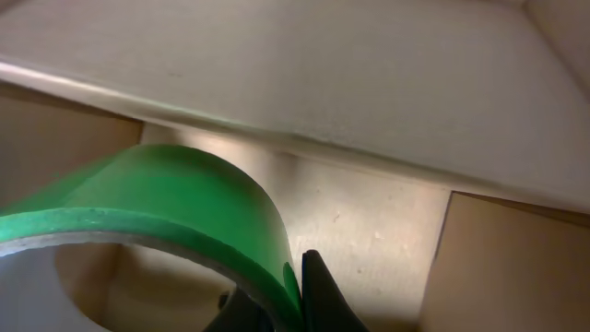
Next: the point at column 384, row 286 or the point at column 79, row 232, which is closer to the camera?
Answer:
the point at column 79, row 232
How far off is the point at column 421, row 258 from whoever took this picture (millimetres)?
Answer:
177 millimeters
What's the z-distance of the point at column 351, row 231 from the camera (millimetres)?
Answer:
176 millimeters
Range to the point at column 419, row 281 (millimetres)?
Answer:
178 millimeters
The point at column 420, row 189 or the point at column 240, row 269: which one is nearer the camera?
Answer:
the point at column 240, row 269
